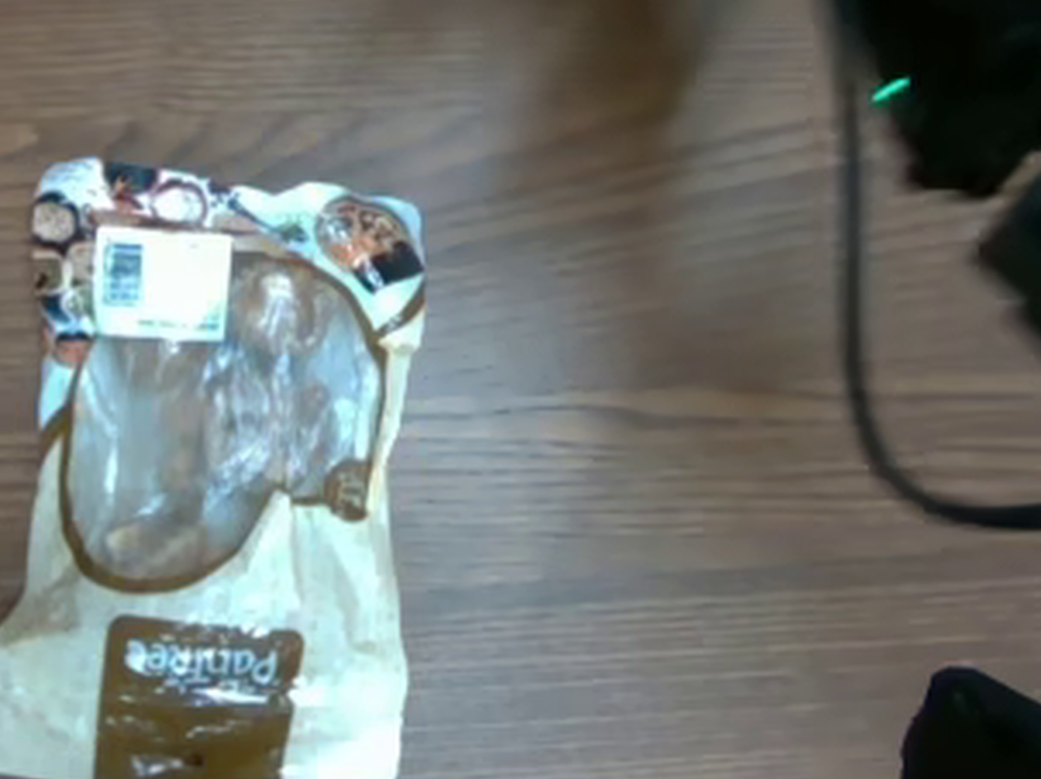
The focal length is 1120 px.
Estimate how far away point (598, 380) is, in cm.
45.1
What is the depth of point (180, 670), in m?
0.393
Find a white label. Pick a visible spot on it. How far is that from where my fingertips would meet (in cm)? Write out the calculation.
Where the fingertips would meet: pixel (369, 713), depth ≈ 9.5 cm
White label: pixel (160, 267), depth ≈ 41.0 cm
Ahead = object depth - fingertip depth = 41.0 - 9.5 = 31.5 cm
Right of the fingertips ≈ -8.0 cm
Down from the fingertips ≈ -5.2 cm
Total distance = √(ahead² + right² + down²) = √(31.5² + (-8.0)² + (-5.2)²) = 32.9 cm
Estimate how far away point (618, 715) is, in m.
0.433
